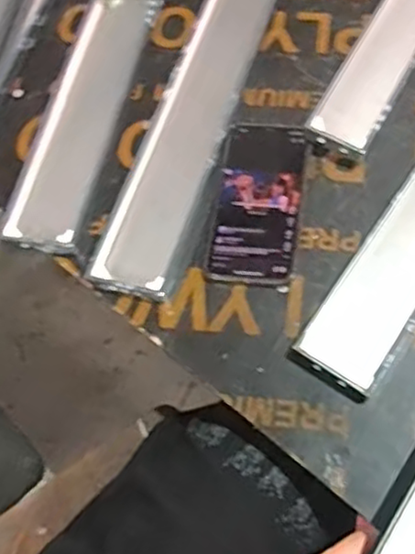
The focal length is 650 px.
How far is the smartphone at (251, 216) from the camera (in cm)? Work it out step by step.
Edge pixels: (269, 126), (246, 284)
Real span across the line of sight ~ 14.1 cm
Apparent span = sqrt((269 - 246)**2 + (284 - 126)**2) = 160 px
Distance from the camera = focal length * real span / apparent span = 650 * 14.1 / 160 = 57.3 cm
